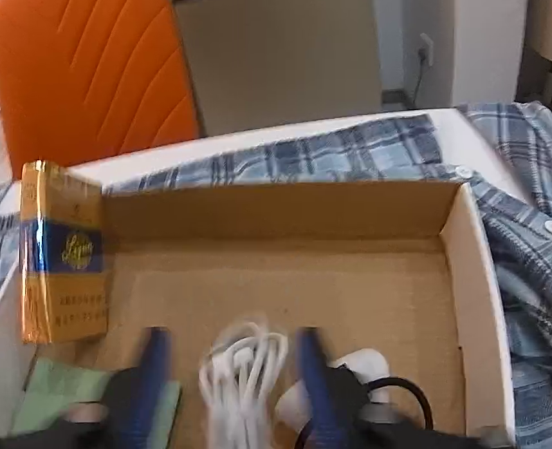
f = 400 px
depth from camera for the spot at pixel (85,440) about 2.6 inches
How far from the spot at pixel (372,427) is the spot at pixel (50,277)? about 5.8 inches
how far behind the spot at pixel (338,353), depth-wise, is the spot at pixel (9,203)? about 5.3 inches
